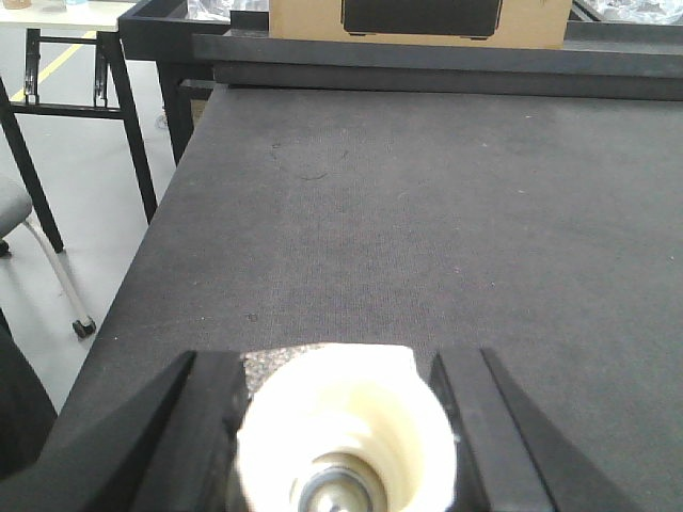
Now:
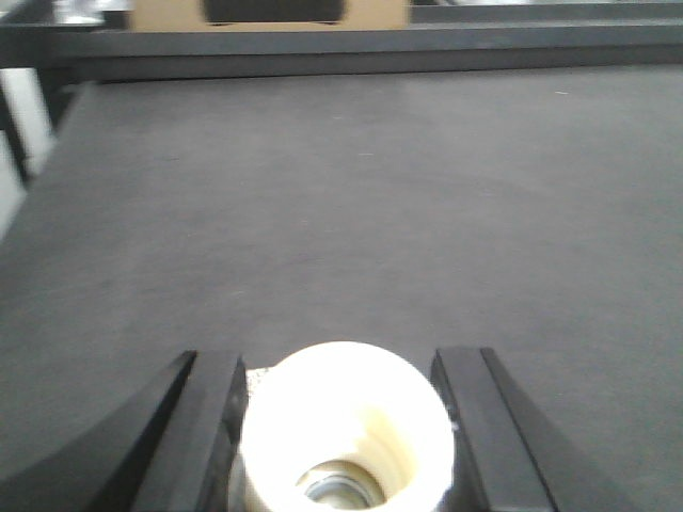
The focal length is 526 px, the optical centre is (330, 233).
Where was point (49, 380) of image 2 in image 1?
hidden
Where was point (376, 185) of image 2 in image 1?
[534, 228]
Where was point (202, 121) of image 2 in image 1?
[334, 136]
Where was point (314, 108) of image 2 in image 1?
[454, 130]
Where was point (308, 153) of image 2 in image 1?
[451, 182]
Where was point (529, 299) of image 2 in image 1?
out of view
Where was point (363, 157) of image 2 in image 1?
[516, 193]
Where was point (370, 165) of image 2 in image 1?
[525, 204]
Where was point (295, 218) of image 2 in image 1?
[441, 258]
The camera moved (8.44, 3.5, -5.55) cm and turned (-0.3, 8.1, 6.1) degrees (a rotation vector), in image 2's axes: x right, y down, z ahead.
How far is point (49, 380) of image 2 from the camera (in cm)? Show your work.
In image 1: hidden, so can't triangulate
Depth ≈ 44.6 cm
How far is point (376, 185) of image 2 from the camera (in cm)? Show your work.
In image 1: (534, 228)
Lens distortion: small
Without the rotation = (534, 228) rotated by (0.3, -8.1, -6.1) degrees = (451, 209)
Disparity in x = 451 - 376 = 75 px
Pixels from centre = 451 - 330 = 121 px
Depth = (focal length * move right - pixels from centre * move ahead) / disparity = (526 * 8.44 - 121 * (-5.55)) / 75 = (4439.44 - (-671.55)) / 75 = 5110.99 / 75 = 68.1 cm
